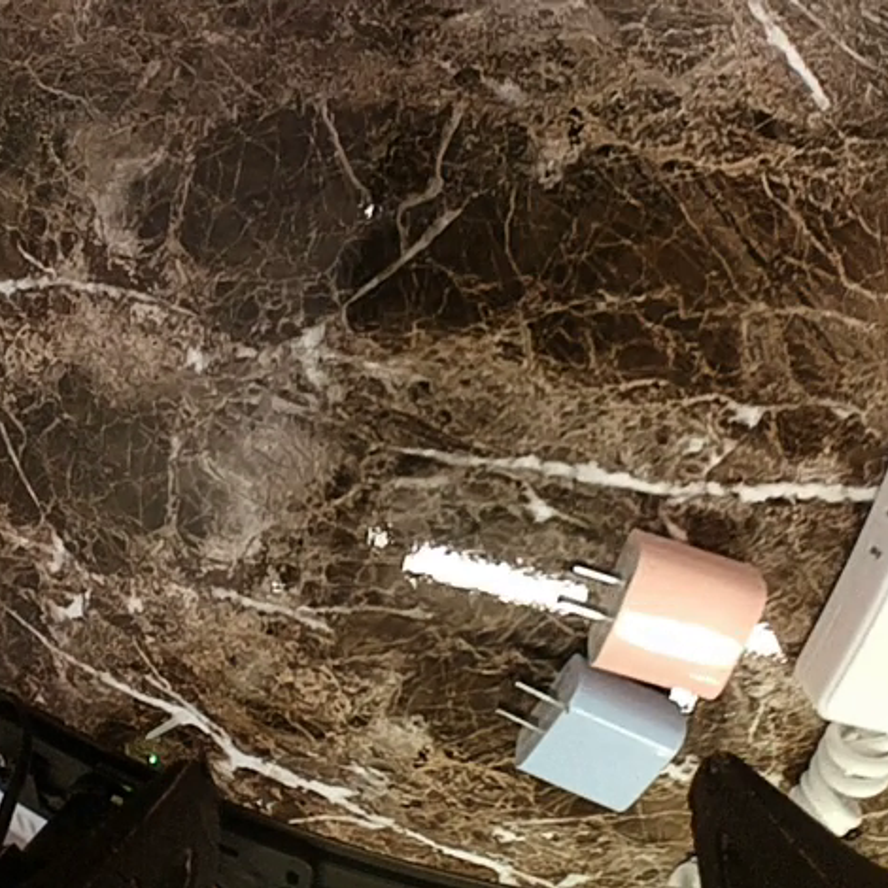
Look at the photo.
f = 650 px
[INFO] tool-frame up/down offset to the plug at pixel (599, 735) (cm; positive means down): 7
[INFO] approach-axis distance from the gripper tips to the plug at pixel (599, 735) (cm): 7
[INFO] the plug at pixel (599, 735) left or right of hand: right
